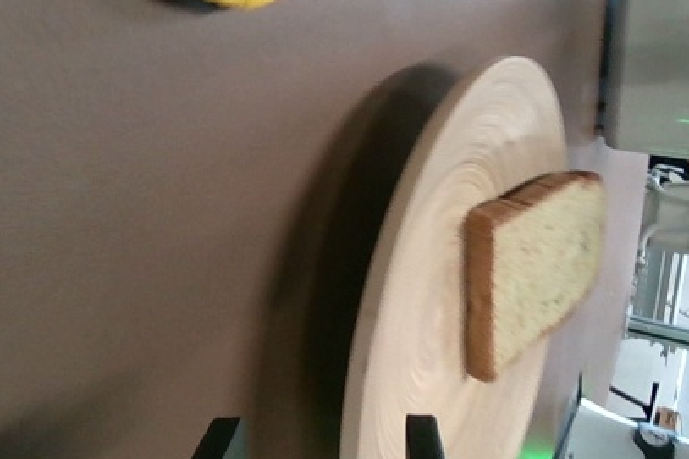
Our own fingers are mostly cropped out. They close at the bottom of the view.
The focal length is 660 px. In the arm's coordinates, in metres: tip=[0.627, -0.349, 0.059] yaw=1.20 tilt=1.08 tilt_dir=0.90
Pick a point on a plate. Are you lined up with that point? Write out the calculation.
Plate: pixel (405, 349)
Where the gripper would land if lowered straight down: (142, 380)
Offset right in the picture ≈ 0.139 m
Offset up in the picture ≈ -0.062 m, ignoring height (the point only appears above the landing spot because of the viewpoint)
Picture right, in the arm's axes = (cos(yaw), sin(yaw)) = (cos(1.20), sin(1.20)) = (0.362, 0.932)
Picture up, in the arm's axes = (-sin(yaw), cos(yaw)) = (-0.932, 0.362)
Move = offset right × picture right + offset up × picture up = 0.139 × (0.362, 0.932) + (-0.062) × (-0.932, 0.362) = (0.108, 0.107) m
Goal = tip + move = (0.627, -0.349) + (0.108, 0.107) = (0.735, -0.242) m
Distance to move = √(0.108² + 0.107²) = 0.152 m
Lined up (within 0.02 m)? 0.152 ≥ 0.02, so no
